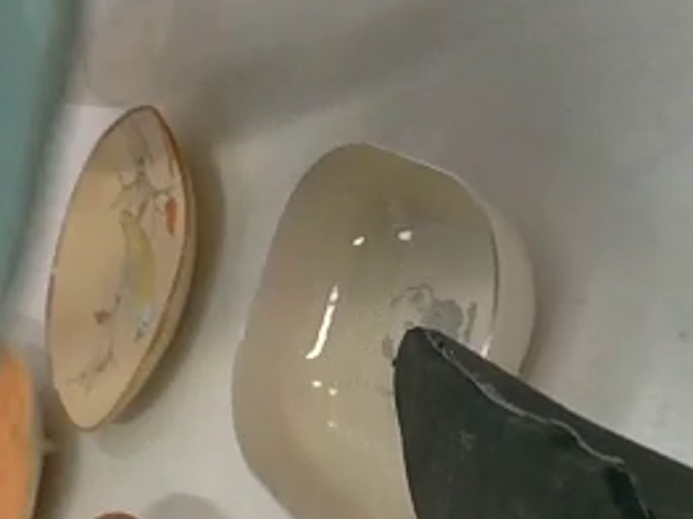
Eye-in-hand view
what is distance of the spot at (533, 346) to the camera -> 36.4 cm.
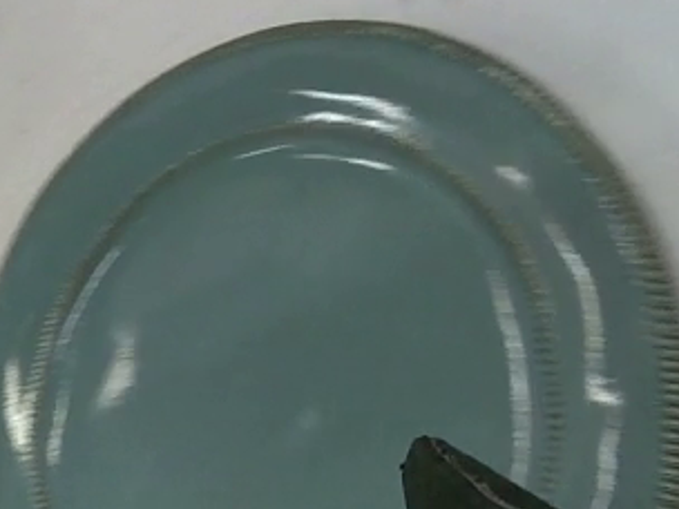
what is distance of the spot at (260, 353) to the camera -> 25.7 cm.
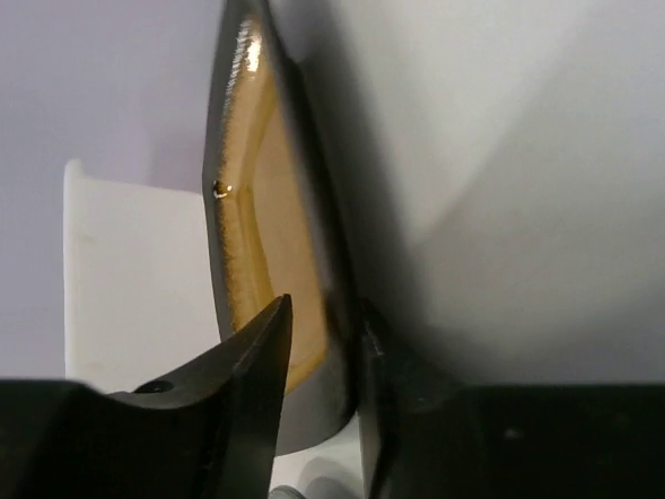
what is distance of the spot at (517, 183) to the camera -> 8.7 cm.
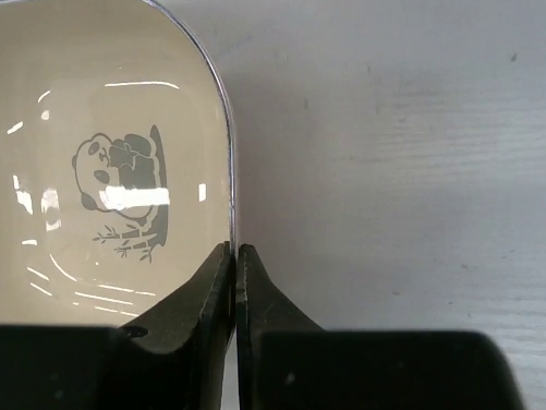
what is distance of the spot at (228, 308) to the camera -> 9.0 cm.
